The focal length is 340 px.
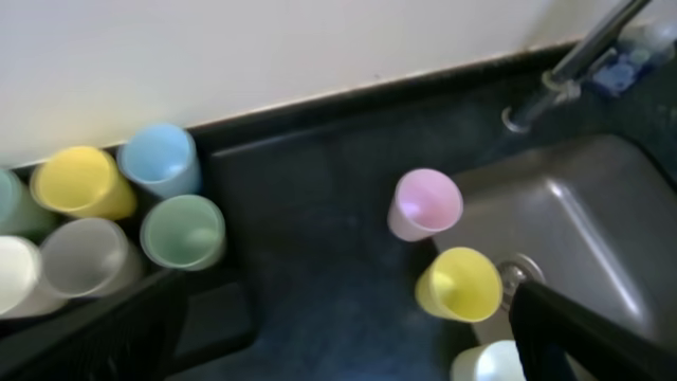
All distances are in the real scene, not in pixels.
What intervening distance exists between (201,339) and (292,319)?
0.102 meters

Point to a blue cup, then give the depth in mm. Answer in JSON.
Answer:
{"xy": [159, 159], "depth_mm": 406}

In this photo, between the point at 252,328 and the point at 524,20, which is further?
the point at 524,20

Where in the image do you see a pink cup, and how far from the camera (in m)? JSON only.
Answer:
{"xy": [425, 203], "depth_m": 0.427}

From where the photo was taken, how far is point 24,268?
13.00 inches

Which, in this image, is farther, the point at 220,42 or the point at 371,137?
the point at 371,137

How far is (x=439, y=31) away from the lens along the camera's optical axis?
449 mm

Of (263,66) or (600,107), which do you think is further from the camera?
(600,107)

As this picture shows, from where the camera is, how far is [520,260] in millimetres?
461

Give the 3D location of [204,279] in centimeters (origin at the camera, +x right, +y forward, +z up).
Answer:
(-14.9, 40.3, -10.4)

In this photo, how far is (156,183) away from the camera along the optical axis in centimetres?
36.1

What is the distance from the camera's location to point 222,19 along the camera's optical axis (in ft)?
1.105

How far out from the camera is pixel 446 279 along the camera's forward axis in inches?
15.72

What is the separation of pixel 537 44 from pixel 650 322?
43.0 centimetres

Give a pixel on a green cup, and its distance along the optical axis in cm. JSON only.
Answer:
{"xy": [182, 230], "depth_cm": 38.6}

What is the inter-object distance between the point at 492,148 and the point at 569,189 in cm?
13.6

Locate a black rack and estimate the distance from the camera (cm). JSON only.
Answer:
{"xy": [217, 310], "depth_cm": 39.1}

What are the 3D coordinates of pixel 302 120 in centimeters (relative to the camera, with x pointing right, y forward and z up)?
(-4.1, 48.8, 10.1)

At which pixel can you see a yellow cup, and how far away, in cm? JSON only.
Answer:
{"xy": [459, 285], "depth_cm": 39.1}

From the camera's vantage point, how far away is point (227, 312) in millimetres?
392

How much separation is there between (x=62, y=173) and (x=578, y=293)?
64.6 cm

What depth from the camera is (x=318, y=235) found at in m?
0.442
